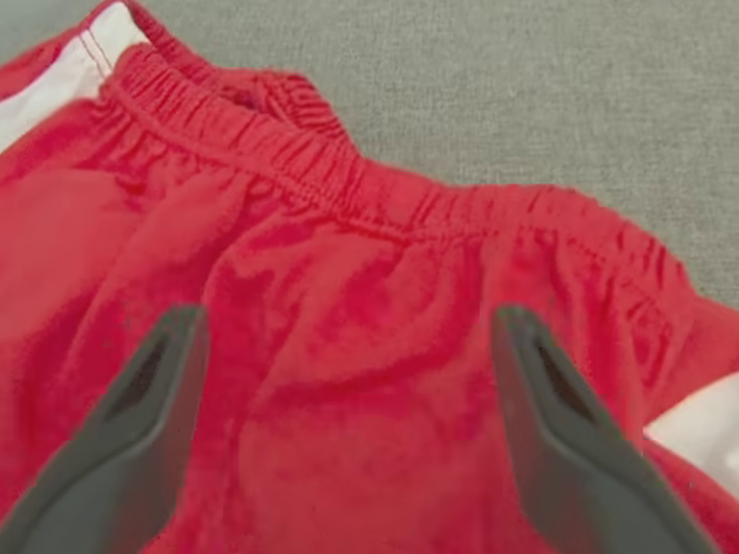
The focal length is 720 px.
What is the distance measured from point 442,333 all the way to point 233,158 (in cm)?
6.6

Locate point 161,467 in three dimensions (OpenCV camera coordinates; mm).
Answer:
(-25, 23, 83)

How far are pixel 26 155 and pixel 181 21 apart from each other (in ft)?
0.346

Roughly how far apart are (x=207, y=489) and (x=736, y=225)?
0.146 meters

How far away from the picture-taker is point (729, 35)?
0.233m

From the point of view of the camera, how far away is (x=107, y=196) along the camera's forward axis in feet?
0.521

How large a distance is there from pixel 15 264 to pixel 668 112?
0.181 m

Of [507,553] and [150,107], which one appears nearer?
[507,553]

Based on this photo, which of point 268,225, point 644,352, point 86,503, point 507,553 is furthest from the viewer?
point 268,225

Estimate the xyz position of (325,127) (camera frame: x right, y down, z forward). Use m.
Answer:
(-0.011, -0.037, 0.179)

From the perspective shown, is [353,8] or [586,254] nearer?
[586,254]

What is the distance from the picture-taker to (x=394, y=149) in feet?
0.699

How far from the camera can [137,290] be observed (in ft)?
0.469

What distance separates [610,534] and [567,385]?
0.074ft

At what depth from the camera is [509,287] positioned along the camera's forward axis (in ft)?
0.436

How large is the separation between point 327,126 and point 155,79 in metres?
0.051

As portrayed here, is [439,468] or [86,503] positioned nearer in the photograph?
[86,503]

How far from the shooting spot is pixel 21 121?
0.200 meters

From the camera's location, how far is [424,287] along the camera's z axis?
13.9 cm

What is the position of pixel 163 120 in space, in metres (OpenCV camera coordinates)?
(-0.052, -0.040, 0.177)

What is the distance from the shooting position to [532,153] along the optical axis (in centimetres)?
20.8

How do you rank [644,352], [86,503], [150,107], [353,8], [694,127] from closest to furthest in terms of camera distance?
[86,503], [644,352], [150,107], [694,127], [353,8]

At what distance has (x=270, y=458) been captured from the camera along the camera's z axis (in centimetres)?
13.0
